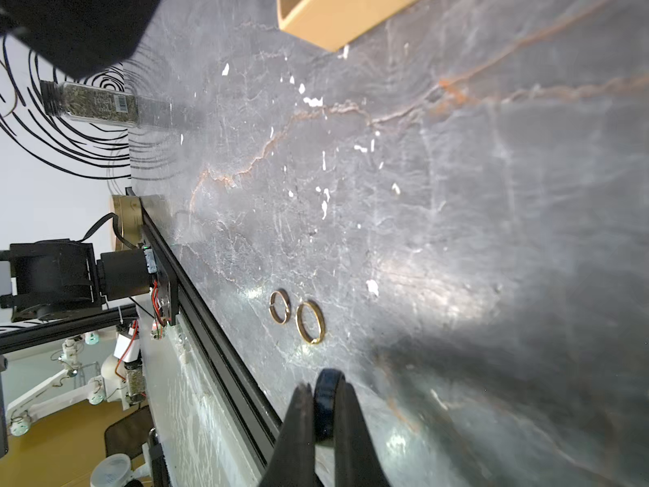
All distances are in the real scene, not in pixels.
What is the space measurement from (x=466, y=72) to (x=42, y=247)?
43.4 centimetres

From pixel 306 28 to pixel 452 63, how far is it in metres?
0.048

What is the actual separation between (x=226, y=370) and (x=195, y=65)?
9.38 inches

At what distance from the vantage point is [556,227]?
62 millimetres

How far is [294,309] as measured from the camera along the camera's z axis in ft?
0.488

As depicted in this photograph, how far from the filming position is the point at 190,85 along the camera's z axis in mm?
233

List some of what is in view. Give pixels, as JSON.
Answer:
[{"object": "black ring", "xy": [325, 400]}]

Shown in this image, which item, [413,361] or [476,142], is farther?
[413,361]

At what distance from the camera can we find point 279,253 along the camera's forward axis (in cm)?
15.4

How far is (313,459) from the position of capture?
0.065 m

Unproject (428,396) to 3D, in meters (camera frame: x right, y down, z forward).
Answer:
(0.035, 0.048, 0.091)

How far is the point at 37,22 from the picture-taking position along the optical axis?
6.2 cm

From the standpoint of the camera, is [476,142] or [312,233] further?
[312,233]

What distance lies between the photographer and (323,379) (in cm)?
9.5

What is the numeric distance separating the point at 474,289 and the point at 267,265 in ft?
0.382

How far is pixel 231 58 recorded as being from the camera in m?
0.172

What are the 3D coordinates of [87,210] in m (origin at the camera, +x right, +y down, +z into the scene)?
(-0.499, -0.066, 0.572)

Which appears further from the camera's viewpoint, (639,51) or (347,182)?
(347,182)
